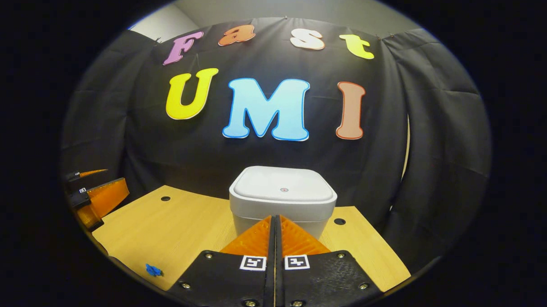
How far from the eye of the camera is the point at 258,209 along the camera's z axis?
0.688 feet

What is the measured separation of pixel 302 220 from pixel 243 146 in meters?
0.430

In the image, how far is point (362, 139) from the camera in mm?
569

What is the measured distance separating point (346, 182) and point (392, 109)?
495mm

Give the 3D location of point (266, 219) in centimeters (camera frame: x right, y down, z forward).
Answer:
(-0.7, 7.8, 13.5)

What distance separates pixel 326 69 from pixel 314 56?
101 millimetres

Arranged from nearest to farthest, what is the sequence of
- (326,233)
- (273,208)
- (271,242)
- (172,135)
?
(271,242), (273,208), (326,233), (172,135)

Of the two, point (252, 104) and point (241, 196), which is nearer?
point (241, 196)

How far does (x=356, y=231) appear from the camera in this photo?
0.425 meters

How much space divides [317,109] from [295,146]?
19.0cm

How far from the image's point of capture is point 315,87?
0.521 meters

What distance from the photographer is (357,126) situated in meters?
0.548

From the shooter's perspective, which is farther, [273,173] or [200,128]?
[200,128]

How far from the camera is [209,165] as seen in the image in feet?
1.993

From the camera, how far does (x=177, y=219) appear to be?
408mm

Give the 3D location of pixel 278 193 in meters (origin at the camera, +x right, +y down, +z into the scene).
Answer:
(0.008, 0.074, 0.225)

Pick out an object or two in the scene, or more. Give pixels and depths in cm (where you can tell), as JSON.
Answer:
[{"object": "small blue scrap", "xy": [153, 271]}, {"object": "wooden desk", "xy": [183, 232], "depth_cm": 34.7}, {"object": "white desktop garbage bin", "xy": [283, 202], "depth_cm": 20.7}]

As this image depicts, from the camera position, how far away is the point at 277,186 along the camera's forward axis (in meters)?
0.253
